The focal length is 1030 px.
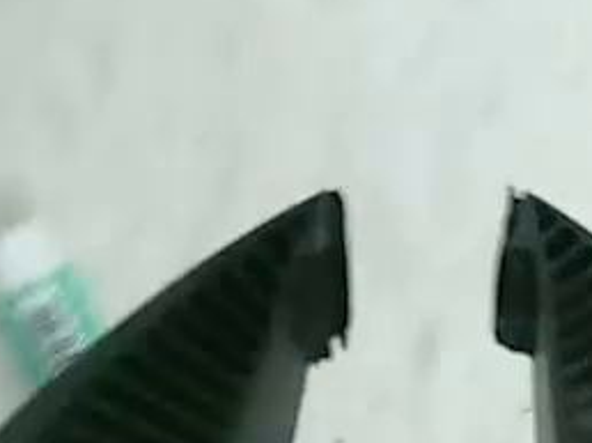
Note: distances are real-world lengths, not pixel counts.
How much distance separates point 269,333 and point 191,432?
0.63 inches

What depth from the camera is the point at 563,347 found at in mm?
106

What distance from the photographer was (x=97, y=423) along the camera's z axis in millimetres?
98

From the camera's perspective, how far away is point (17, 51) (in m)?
0.267

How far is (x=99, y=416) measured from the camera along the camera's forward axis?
9.8 cm

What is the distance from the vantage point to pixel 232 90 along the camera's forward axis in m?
0.276

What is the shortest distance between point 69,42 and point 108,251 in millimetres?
54

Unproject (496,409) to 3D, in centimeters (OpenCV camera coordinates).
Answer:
(5.5, 5.1, 28.6)

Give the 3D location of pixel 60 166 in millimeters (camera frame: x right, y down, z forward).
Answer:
(-58, -14, 267)

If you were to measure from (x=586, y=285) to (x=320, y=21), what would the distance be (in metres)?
0.182

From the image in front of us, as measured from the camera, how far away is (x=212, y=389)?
103mm

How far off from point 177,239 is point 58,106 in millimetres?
45

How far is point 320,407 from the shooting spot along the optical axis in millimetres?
278

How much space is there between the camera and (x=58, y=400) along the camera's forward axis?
100 millimetres

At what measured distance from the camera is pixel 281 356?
114 millimetres

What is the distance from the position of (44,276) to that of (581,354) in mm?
184

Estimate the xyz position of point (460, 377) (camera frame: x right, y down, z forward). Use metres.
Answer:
(0.045, 0.042, 0.285)
